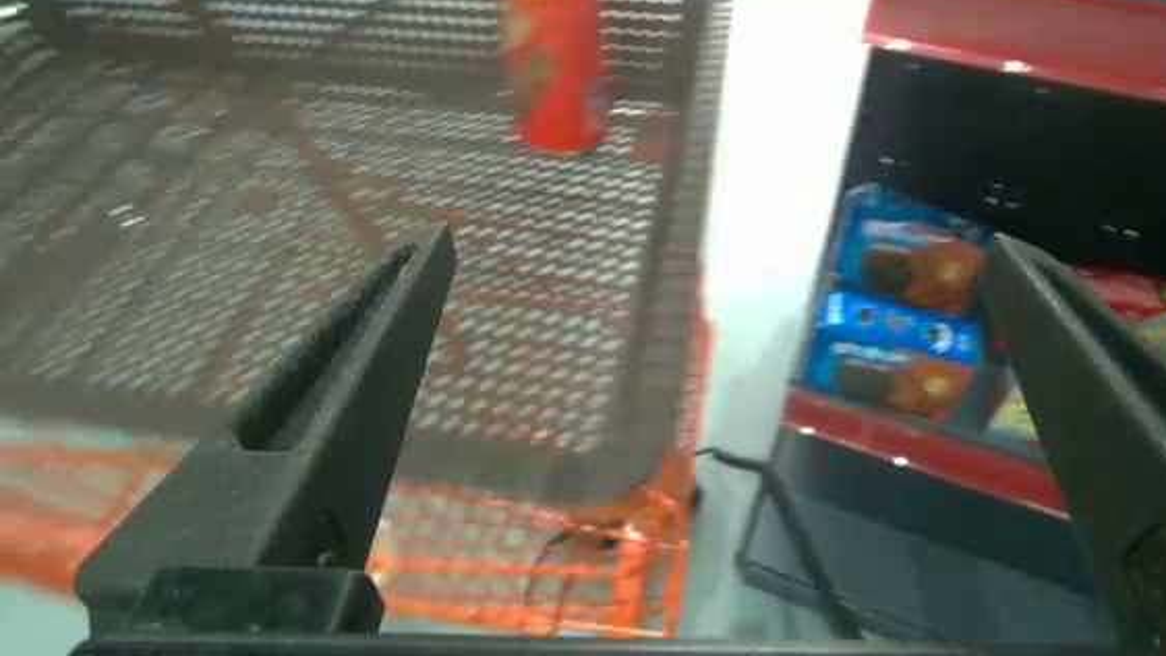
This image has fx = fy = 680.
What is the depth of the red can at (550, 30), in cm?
36.9
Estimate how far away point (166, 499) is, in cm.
7.3
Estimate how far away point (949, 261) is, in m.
0.64
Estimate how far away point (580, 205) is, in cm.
40.4
